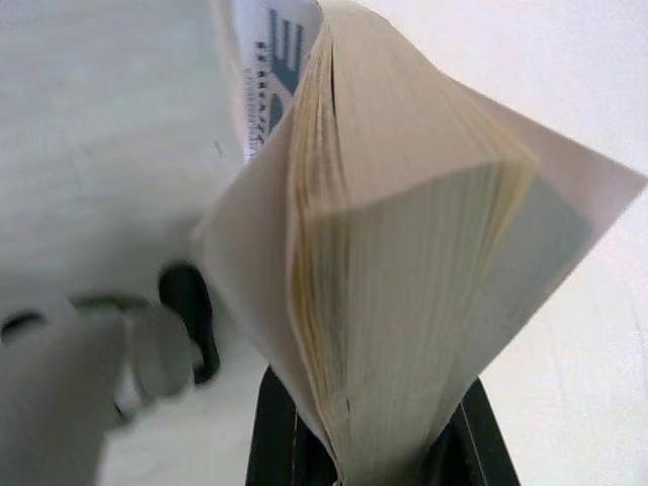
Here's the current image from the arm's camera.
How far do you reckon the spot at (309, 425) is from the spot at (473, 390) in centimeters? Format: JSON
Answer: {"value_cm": 2.8}
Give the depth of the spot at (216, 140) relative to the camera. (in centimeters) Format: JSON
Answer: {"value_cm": 62.9}
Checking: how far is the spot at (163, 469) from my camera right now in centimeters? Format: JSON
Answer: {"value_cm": 63.9}
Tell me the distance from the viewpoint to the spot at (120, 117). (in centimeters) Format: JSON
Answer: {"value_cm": 61.0}
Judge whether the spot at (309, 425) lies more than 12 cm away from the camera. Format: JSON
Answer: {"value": false}
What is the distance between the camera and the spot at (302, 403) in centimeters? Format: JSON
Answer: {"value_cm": 6.2}
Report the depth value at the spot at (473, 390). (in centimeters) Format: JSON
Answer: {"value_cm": 6.8}
